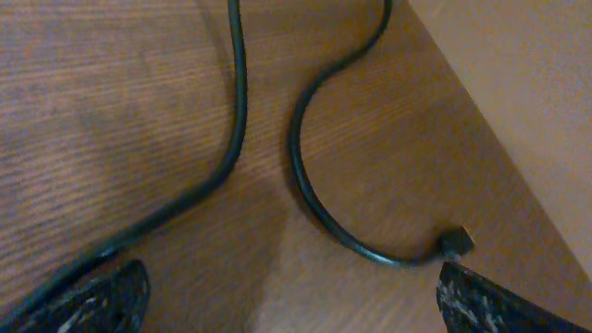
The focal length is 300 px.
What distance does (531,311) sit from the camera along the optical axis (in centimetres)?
6.2

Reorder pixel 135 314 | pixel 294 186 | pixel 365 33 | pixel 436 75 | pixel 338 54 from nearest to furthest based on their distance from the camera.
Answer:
pixel 135 314 → pixel 294 186 → pixel 338 54 → pixel 365 33 → pixel 436 75

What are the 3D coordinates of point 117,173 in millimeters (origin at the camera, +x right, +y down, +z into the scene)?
(-64, 3, 109)

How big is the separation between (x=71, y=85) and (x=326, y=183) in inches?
4.56

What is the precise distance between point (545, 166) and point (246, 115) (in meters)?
0.258

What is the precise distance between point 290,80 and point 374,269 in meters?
0.110

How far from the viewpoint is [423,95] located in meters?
0.233

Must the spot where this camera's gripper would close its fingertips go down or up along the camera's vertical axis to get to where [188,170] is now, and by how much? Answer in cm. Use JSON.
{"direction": "up", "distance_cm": 3.3}

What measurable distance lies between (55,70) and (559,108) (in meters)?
0.322

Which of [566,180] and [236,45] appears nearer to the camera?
[236,45]

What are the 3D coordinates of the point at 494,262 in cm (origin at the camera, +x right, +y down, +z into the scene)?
(13.2, 6.4, 19.6)

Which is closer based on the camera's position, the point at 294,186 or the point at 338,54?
the point at 294,186

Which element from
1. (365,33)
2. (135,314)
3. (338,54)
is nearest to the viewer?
(135,314)

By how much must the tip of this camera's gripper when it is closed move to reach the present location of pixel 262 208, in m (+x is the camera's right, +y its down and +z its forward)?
(-0.013, -0.016, 0.037)

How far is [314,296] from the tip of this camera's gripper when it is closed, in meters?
0.040

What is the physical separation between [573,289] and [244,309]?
0.264m

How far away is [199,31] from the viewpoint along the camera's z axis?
15.2 cm

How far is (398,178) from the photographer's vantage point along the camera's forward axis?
0.595 ft

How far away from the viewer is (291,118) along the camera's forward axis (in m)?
0.159

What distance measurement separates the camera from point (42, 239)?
92 mm

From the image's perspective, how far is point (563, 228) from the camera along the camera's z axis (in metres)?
0.251

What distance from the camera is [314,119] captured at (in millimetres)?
167

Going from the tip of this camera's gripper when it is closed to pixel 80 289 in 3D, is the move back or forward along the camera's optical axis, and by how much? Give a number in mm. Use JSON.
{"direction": "back", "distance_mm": 24}

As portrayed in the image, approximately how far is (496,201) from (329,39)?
0.566 feet

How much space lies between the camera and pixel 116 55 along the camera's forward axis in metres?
0.126

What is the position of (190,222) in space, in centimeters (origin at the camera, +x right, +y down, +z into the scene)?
(-3.9, 2.2, 11.5)

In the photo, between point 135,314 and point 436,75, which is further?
point 436,75
